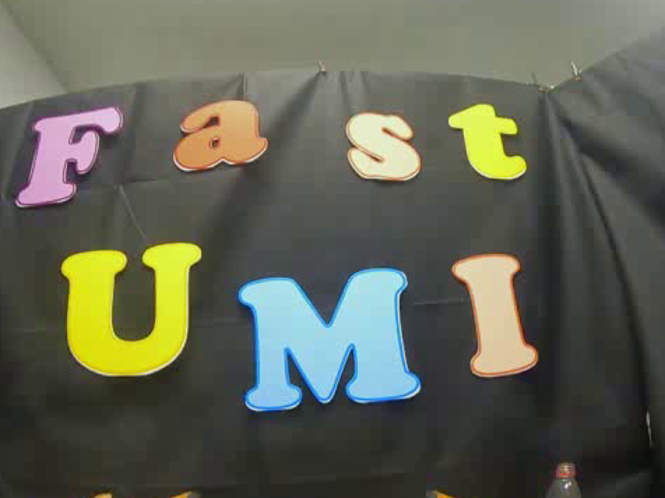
How far are pixel (581,145) and pixel (470,138) from each other?
a) 34.3 centimetres
b) 53.0 centimetres
Answer: a
From the camera's viewpoint, is pixel (430,80) closer in than pixel (292,430)?
a) Yes
b) No
Answer: b
How far apart, point to point, are pixel (217,342) and pixel (470,428)?
a) 56.4 centimetres
b) 128.2 centimetres
c) 85.0 centimetres
Answer: a
Measure how far pixel (2,230) and pixel (292,430) are from each other.
a) 93.7 centimetres
b) 412.8 centimetres
c) 866.7 centimetres
d) 196.6 centimetres
Answer: a
